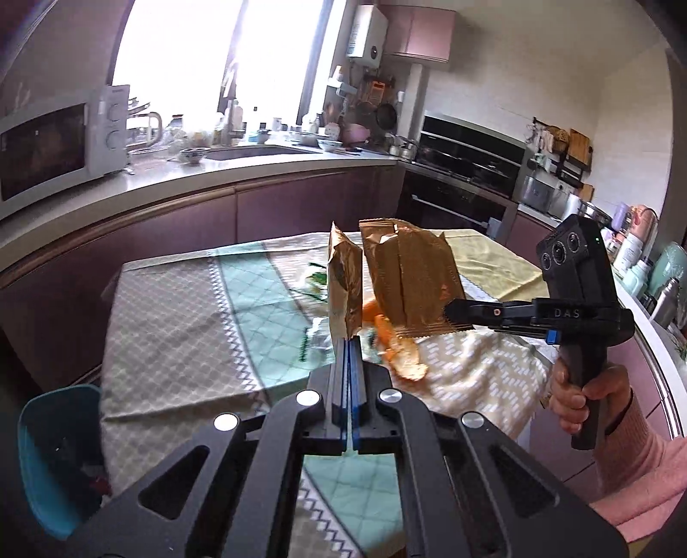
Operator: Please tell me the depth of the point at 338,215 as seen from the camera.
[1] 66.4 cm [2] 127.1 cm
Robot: 2
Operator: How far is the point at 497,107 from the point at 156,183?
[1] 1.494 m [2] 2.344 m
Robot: 2
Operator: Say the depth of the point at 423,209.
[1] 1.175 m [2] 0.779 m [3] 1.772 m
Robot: 3
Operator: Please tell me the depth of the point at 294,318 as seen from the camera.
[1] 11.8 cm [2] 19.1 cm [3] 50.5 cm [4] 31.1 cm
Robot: 4
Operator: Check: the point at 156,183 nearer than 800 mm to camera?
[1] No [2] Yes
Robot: 2
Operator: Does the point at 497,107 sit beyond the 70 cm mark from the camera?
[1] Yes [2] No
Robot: 1
